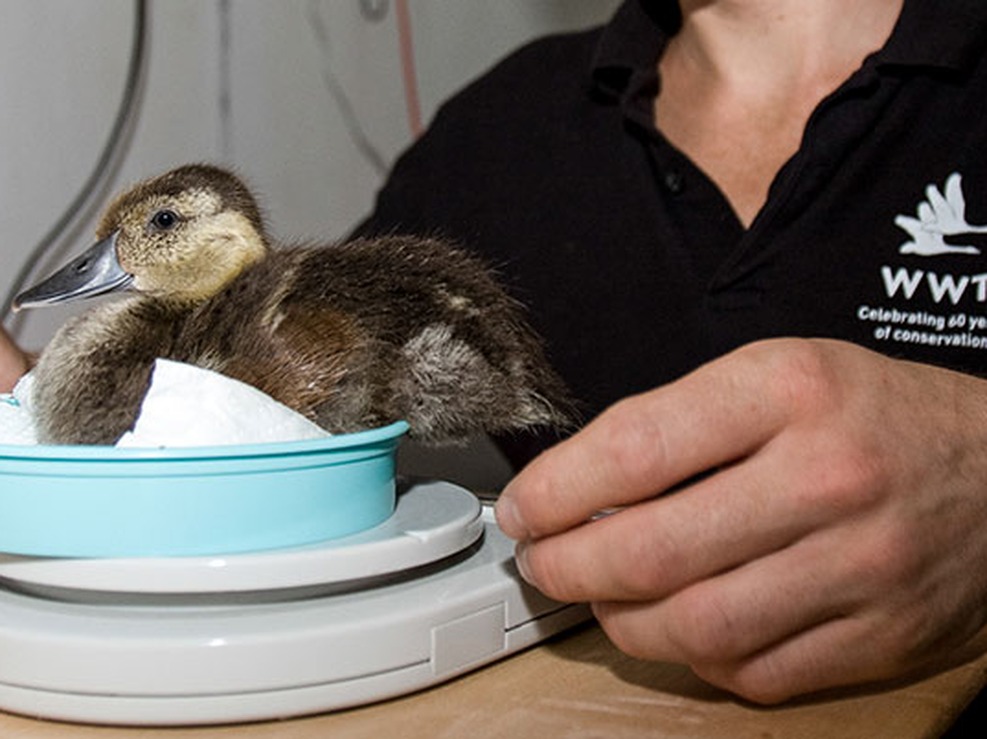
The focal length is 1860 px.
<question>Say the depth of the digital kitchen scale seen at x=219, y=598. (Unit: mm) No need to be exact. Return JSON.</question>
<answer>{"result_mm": 521}</answer>
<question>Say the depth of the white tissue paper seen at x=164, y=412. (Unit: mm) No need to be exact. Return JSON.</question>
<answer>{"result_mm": 514}</answer>
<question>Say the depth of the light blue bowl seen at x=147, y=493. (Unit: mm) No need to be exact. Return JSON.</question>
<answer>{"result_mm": 501}</answer>
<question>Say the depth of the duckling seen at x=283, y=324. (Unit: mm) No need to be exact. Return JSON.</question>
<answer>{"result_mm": 545}</answer>
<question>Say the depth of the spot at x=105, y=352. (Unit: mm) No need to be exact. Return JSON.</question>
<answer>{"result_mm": 559}</answer>
